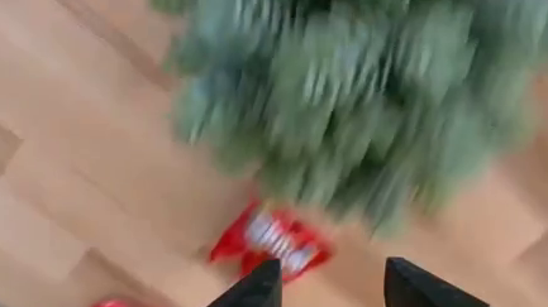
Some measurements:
Input: Which way should the wrist camera pan, right or left, to push the spiky plant near <381, 78> out of the image soonest?
Output: left
Input: If you listed the objects in the order a Hebrew reader scans a line, which comes first, the red candy near <270, 241> or the spiky plant near <381, 78>?
Output: the spiky plant
